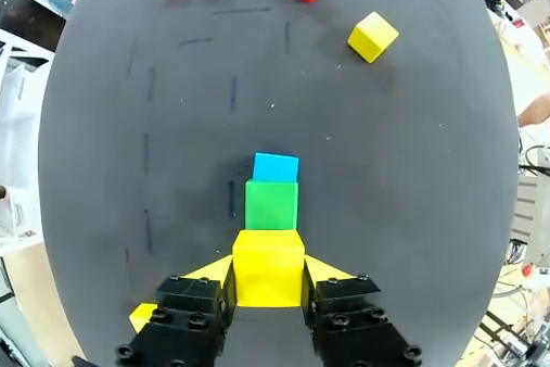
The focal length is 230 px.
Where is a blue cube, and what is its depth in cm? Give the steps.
Position in the image: (272, 167)
Endpoints: (253, 166), (298, 170)
Size in pixels = sqrt((298 - 253)^2 + (170 - 166)^2) = 45 px
Real size: about 3.1 cm
Distance = focal length * real size / size in pixels = 230 * 3.1 / 45 = 15.8 cm
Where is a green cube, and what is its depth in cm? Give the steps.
Position in the image: (270, 200)
Endpoints: (245, 205), (297, 205)
Size in pixels = 297 - 245 = 52 px
Real size: about 2.9 cm
Distance = focal length * real size / size in pixels = 230 * 2.9 / 52 = 12.8 cm
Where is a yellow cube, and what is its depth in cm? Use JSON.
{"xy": [373, 34], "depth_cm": 14.7}
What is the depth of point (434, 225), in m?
0.18
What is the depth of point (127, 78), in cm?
19.1
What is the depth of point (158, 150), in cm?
19.1
